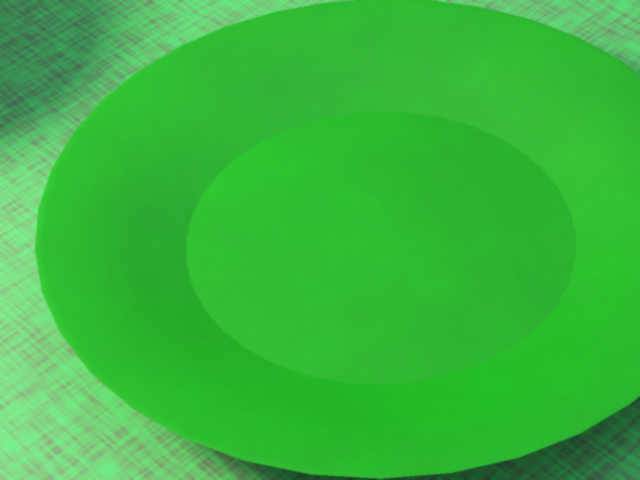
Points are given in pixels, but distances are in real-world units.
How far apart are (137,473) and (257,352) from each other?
65 millimetres

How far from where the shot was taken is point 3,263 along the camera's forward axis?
645 millimetres

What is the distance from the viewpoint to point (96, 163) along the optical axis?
65.8 cm

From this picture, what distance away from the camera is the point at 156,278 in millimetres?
624

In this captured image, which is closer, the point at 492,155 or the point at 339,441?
the point at 339,441

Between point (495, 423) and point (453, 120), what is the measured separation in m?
0.175

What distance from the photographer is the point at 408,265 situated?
0.629 metres

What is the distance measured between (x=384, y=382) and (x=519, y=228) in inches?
3.75

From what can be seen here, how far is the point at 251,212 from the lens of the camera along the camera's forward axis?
0.654 m

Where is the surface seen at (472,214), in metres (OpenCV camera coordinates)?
(0.061, -0.010, 0.648)

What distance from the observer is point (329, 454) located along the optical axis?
1.789 feet

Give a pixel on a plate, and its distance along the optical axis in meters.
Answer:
(358, 238), 0.641 meters

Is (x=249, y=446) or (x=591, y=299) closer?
(x=249, y=446)

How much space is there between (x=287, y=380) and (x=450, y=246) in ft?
0.303

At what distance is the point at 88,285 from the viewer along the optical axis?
2.002 feet

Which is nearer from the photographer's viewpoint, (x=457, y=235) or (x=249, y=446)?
(x=249, y=446)

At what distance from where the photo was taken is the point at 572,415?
551 millimetres

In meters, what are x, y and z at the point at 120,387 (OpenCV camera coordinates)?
(-0.069, 0.051, 0.567)
